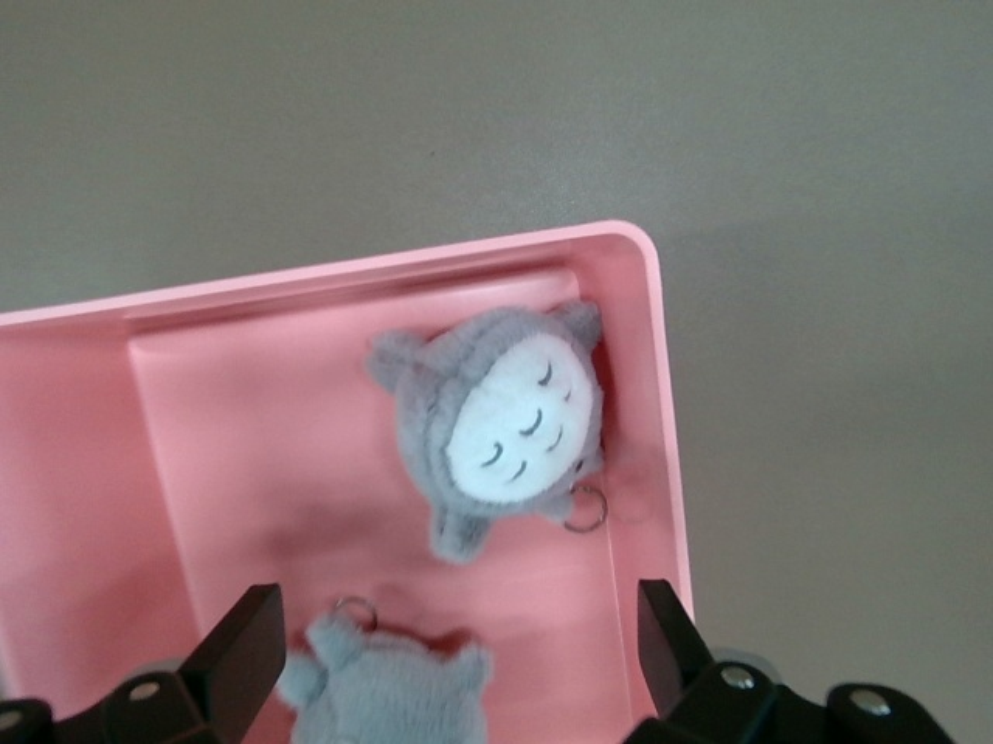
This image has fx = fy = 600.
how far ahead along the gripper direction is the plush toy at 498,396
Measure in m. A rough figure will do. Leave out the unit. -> 0.07
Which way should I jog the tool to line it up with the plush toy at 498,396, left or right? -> right
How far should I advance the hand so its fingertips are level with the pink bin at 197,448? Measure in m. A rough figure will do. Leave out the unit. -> 0.13
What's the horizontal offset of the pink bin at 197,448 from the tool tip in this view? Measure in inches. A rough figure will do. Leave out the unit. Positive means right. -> -5
